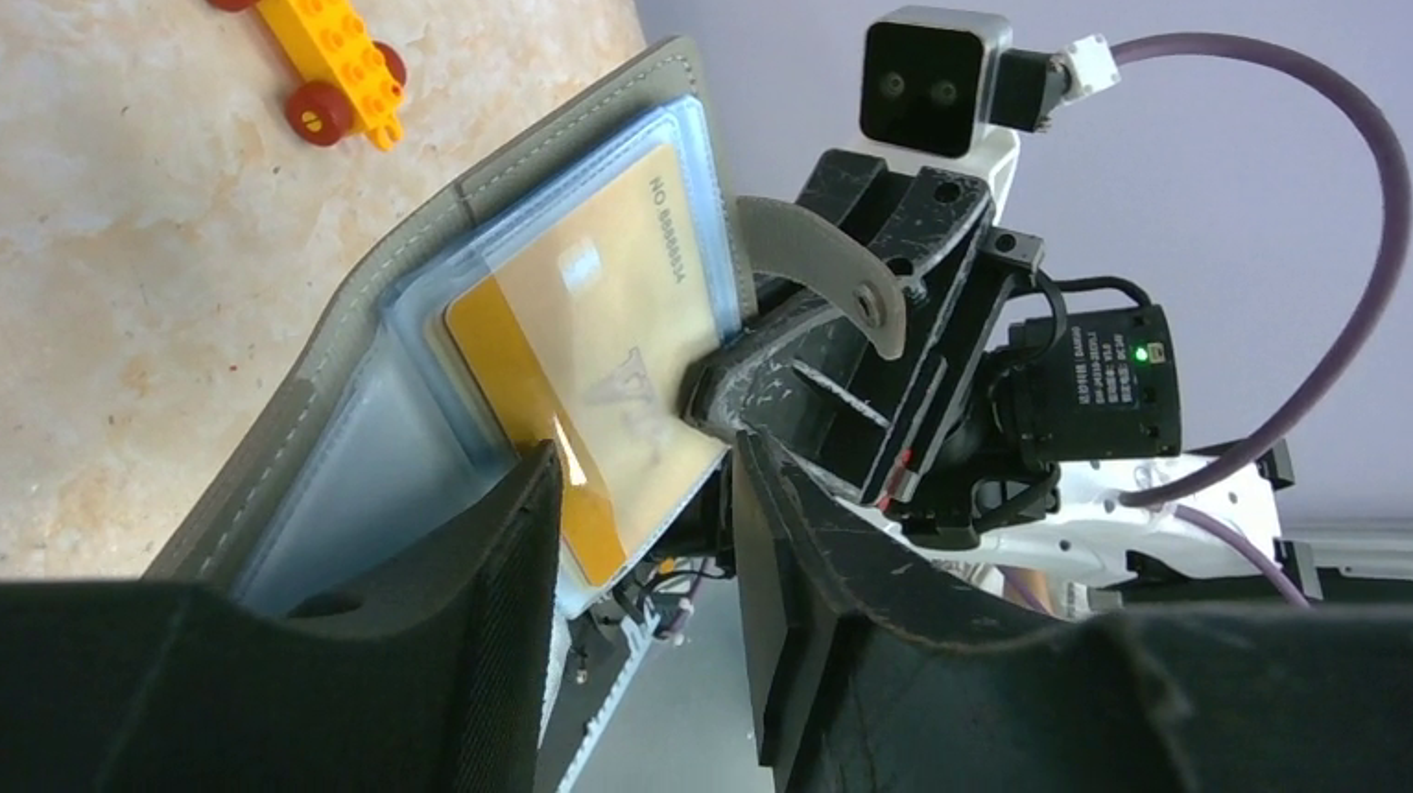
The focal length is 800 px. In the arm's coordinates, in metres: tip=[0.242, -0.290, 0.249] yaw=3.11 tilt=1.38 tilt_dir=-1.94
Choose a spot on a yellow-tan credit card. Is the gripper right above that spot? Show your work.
Yellow-tan credit card: pixel (581, 331)
Going straight down, the gripper lands at: (39, 515)
Error right in the image: about -0.013 m, ignoring height (the point only appears right of the landing spot because of the viewpoint)
Error up in the image: about 0.022 m
Image right, in the arm's axes = (cos(yaw), sin(yaw)) = (cos(3.11), sin(3.11)) = (-1.000, 0.032)
Image up, in the arm's axes = (-sin(yaw), cos(yaw)) = (-0.032, -1.000)
Move = error right * image right + error up * image up = -0.013 * (-1.000, 0.032) + 0.022 * (-0.032, -1.000) = (0.012, -0.022) m
New position = tip + move = (0.242, -0.290) + (0.012, -0.022) = (0.254, -0.312) m
Distance to move = sqrt(0.012^2 + (-0.022)^2) = 0.025 m
Lined up (within 0.02 m)? 0.025 >= 0.02, so no
